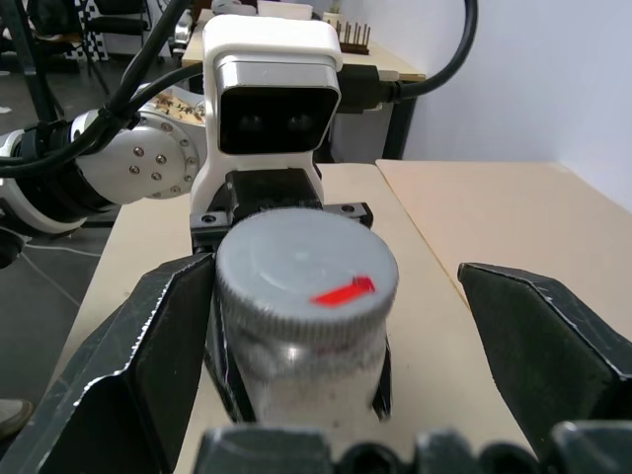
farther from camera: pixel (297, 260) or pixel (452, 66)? pixel (452, 66)
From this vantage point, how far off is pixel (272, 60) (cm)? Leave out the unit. 12.5
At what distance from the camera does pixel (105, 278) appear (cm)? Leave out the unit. 38.5
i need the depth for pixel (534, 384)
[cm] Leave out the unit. 7.3
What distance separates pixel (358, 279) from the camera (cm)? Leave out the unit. 9.3
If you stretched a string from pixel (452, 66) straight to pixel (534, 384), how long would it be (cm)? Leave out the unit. 13.3
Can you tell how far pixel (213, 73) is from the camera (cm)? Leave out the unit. 13.0
